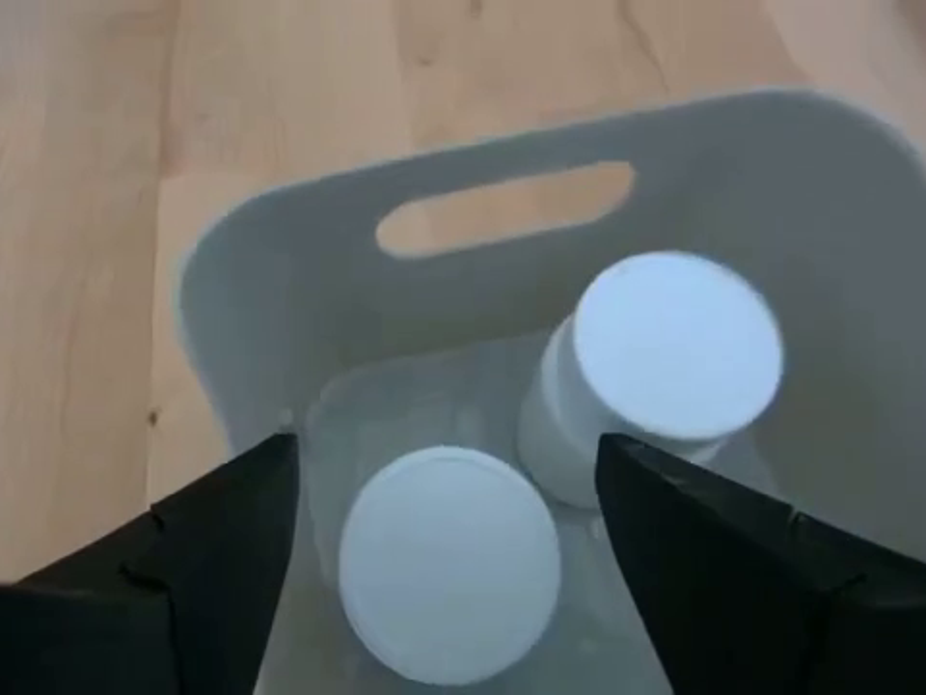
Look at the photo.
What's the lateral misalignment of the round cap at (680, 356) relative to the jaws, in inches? Best guess: 1.7in right.
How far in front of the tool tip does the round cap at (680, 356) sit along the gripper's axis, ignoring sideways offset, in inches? Estimated 0.3in.
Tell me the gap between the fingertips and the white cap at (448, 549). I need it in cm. About 1.7cm from the white cap at (448, 549).
